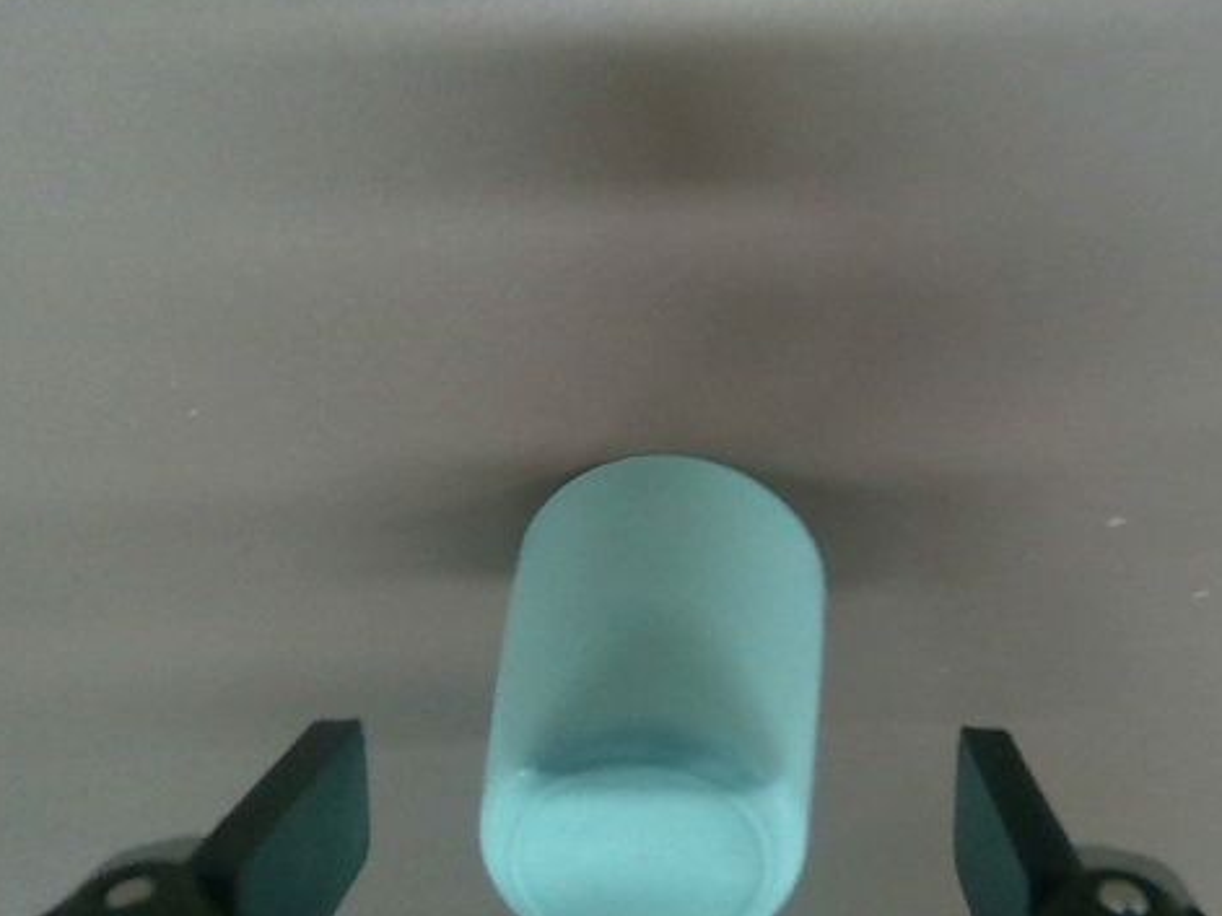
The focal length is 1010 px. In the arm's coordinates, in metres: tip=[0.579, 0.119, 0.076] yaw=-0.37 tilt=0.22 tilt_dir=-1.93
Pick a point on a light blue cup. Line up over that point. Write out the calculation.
Light blue cup: at (655, 733)
Where the gripper would land: (672, 750)
Offset right in the image ≈ -0.003 m
Offset up in the image ≈ 0.003 m
Image right, in the arm's axes = (cos(yaw), sin(yaw)) = (cos(-0.37), sin(-0.37)) = (0.932, -0.362)
Image up, in the arm's axes = (-sin(yaw), cos(yaw)) = (0.362, 0.932)
Move = offset right × image right + offset up × image up = -0.003 × (0.932, -0.362) + 0.003 × (0.362, 0.932) = (-0.002, 0.004) m
New position = tip + move = (0.579, 0.119) + (-0.002, 0.004) = (0.577, 0.123) m
Length of the move = √((-0.002)² + 0.004²) = 0.004 m
Lined up before the move (within 0.02 m)? 0.004 < 0.02, so yes
